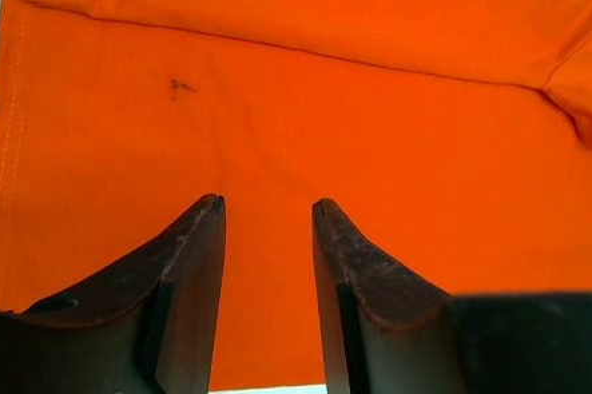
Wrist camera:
Q1. Camera distance of the orange t-shirt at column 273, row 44?
a. 32.7 cm
b. 17.1 cm
A1. a

Q2. Gripper aimed at the orange t-shirt, within 4 cm?
a. Yes
b. No
A2. b

